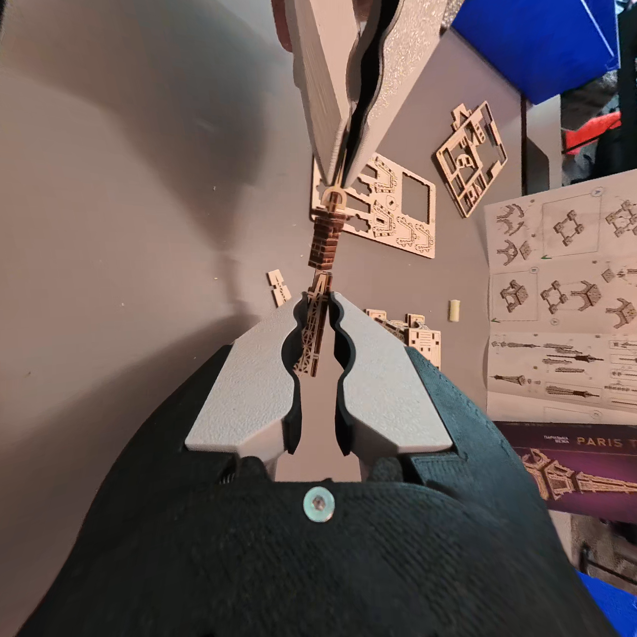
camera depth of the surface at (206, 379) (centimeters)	8.1
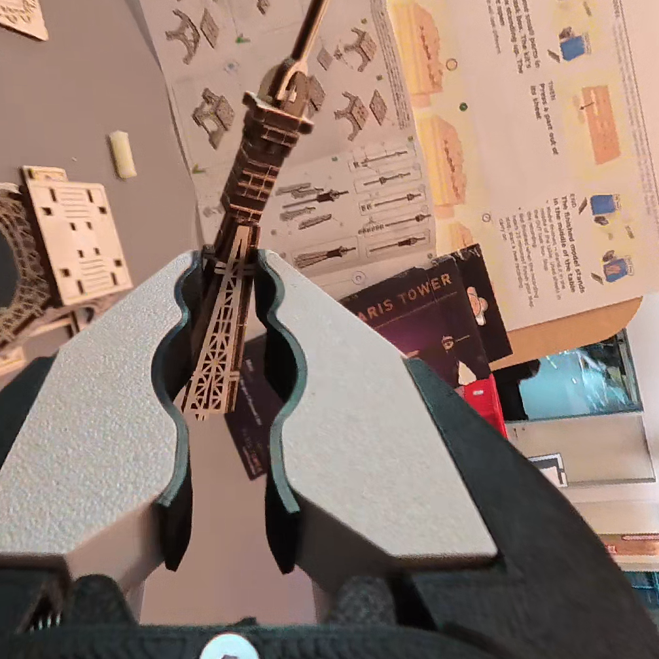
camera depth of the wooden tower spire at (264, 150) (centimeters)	12.2
